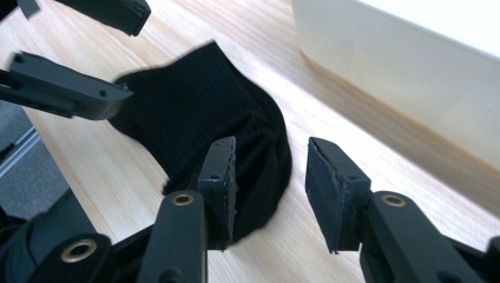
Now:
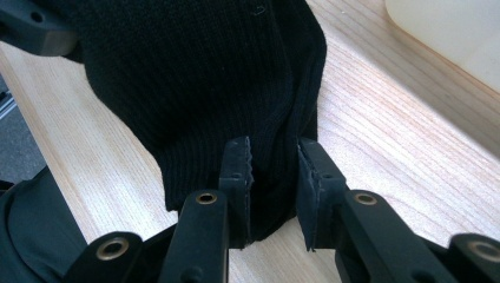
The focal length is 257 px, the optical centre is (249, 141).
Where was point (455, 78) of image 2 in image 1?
[349, 89]
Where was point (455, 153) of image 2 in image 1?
[353, 139]
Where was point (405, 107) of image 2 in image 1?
[318, 112]
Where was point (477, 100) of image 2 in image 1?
[364, 102]
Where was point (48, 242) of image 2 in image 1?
hidden
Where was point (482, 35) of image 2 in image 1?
[346, 61]
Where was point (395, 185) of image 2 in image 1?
hidden
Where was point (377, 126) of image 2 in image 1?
[301, 127]
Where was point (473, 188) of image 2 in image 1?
[365, 160]
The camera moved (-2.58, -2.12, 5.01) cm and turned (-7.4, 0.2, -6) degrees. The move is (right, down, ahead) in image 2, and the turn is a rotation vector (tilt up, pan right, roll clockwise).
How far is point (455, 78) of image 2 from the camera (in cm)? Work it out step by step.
In image 1: (349, 89)
Lens distortion: small
Corrected for the turn = (349, 89) rotated by (7.4, -0.2, 6) degrees = (358, 65)
Parallax in x = 358 − 455 = -97 px
Pixels from centre = 358 − 249 = 109 px
Depth = (focal length × move right − pixels from centre × move ahead) ÷ parallax = (257 × (-2.58) − 109 × 5.01) ÷ (-97) = (-663.06 − 546.09) ÷ (-97) = -1209.15 ÷ (-97) = 12.5 cm
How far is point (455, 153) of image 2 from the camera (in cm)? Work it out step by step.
In image 1: (353, 139)
Lens distortion: small
Corrected for the turn = (353, 139) rotated by (7.4, -0.2, 6) degrees = (354, 117)
Parallax in x = 354 − 455 = -101 px
Pixels from centre = 354 − 249 = 105 px
Depth = (focal length × move right − pixels from centre × move ahead) ÷ parallax = (257 × (-2.58) − 105 × 5.01) ÷ (-101) = (-663.06 − 526.05) ÷ (-101) = -1189.11 ÷ (-101) = 11.8 cm
